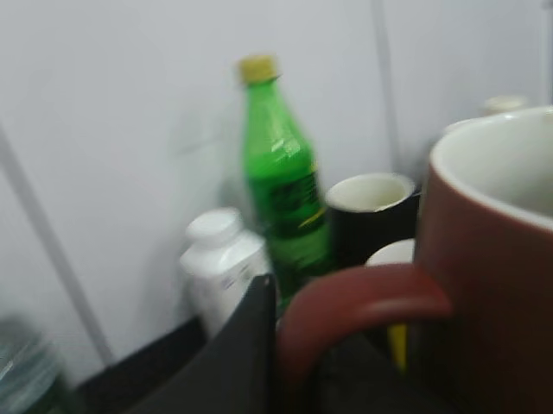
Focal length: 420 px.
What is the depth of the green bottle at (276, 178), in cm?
33.1
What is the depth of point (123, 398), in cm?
34.0
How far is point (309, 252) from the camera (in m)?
0.355
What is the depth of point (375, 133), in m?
0.528
